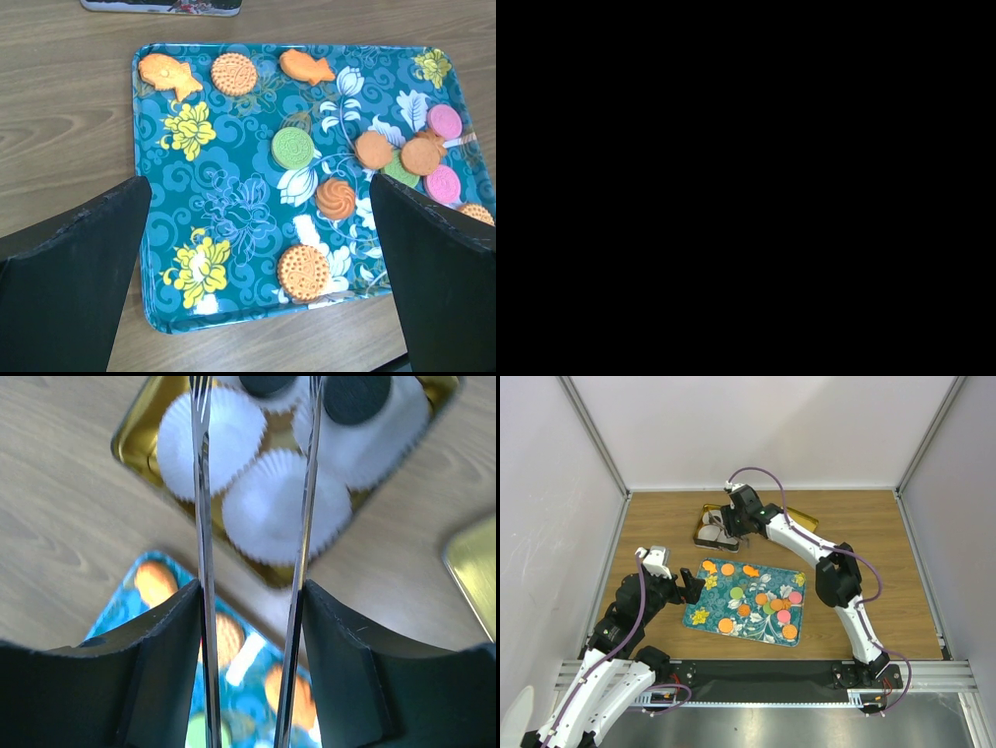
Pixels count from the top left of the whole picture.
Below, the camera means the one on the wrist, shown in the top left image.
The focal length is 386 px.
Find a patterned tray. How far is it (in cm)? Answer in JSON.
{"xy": [240, 225], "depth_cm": 35.4}
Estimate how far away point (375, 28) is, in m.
0.48
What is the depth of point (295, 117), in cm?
40.5
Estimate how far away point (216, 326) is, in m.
0.31
